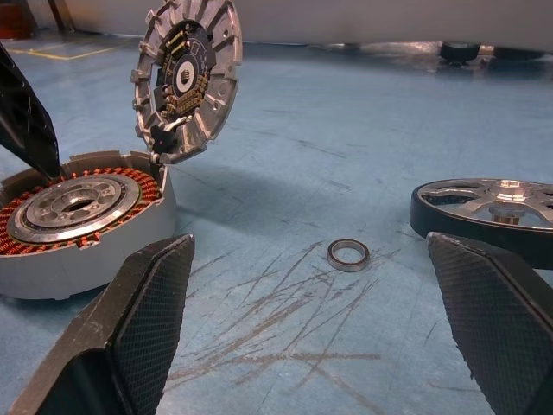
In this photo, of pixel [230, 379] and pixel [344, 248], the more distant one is pixel [344, 248].
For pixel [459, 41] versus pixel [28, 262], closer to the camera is pixel [28, 262].
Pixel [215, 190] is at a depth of 23.0 centimeters.
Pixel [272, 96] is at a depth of 39.5 centimeters.
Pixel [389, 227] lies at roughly 18.9 centimeters from the camera.
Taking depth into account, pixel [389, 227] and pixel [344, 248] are 3.1 centimeters apart.
